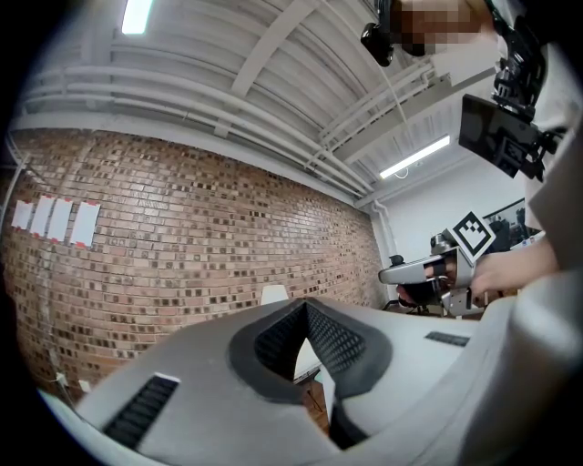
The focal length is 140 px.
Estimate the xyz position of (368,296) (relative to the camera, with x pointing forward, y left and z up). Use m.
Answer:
(1.949, -1.152, -1.090)

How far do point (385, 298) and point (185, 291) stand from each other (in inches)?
125.82

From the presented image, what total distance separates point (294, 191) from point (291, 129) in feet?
2.32

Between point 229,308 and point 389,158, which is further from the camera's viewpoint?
point 389,158

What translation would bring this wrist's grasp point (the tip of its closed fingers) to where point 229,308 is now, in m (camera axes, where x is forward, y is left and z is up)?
(0.725, 0.492, -0.515)

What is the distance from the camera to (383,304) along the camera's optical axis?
87.49 inches

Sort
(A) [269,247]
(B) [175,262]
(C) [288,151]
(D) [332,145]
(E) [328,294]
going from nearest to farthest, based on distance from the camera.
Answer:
(B) [175,262]
(A) [269,247]
(E) [328,294]
(C) [288,151]
(D) [332,145]

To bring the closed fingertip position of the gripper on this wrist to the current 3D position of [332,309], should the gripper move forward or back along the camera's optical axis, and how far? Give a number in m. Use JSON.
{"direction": "back", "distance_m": 0.025}

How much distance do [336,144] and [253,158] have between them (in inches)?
39.89

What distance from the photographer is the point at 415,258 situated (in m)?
2.06

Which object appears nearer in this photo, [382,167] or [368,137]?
[368,137]

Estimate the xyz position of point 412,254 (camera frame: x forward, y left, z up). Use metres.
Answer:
(2.119, -2.162, -0.477)

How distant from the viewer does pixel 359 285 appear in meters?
1.87

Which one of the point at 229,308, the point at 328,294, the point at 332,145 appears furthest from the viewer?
the point at 332,145

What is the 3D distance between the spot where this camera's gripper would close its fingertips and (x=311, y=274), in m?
1.37

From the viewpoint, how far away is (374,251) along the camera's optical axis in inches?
101.95

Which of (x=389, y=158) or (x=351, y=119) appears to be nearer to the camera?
(x=351, y=119)

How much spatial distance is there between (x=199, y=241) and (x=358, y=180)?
2.22 metres

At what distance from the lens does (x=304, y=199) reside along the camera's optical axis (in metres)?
1.72

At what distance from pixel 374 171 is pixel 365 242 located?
1.41m

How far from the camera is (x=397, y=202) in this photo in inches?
95.42

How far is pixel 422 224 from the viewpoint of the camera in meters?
2.04

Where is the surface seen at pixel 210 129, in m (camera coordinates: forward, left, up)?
(1.125, 0.920, 1.063)

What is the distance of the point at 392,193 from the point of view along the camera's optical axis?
7.161 ft

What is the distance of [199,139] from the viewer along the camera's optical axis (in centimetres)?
103.2

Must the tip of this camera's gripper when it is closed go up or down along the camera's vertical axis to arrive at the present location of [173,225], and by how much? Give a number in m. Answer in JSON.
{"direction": "up", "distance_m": 0.081}

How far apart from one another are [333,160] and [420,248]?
2.23 meters
